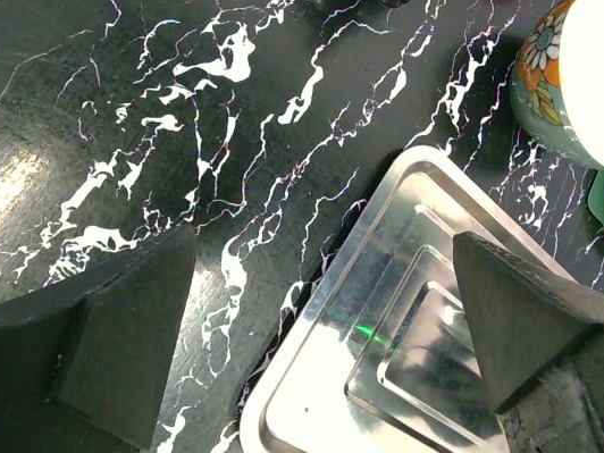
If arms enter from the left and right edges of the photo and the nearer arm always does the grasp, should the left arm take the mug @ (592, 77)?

no

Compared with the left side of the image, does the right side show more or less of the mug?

more

